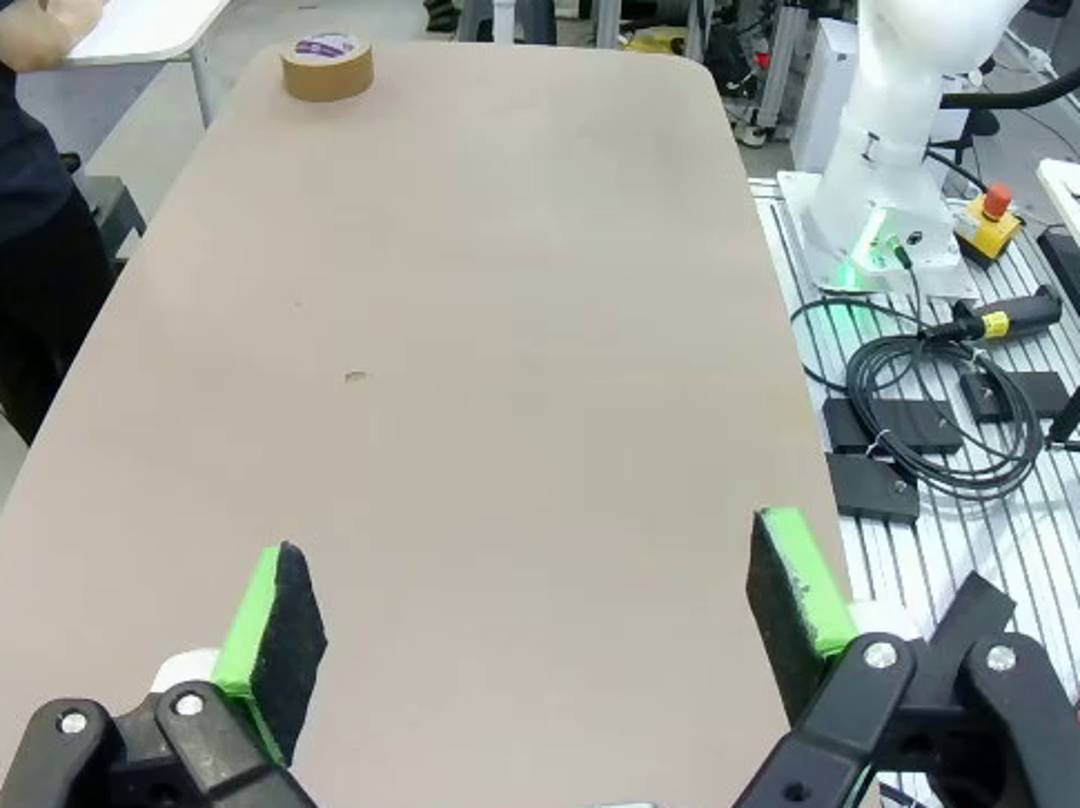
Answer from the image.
Q1. If the tape roll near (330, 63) were nudged away from the picture's centre line, which way would it travel, right or left?
A1. left

Q2. Does the right side of the frame lie nearer to the tape roll than the left side does?
A2. no

